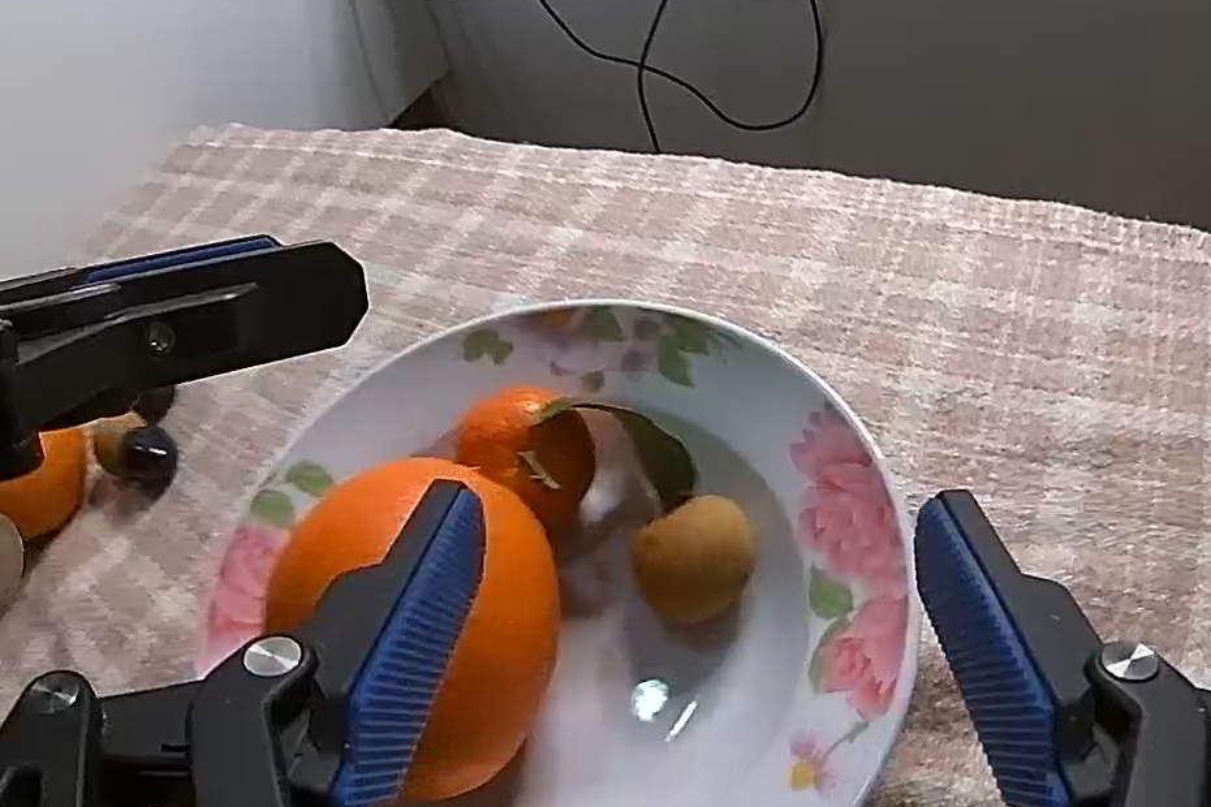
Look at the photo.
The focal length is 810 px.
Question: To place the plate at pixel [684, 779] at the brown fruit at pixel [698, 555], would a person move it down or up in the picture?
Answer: up

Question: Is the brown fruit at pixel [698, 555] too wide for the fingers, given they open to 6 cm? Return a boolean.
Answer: false

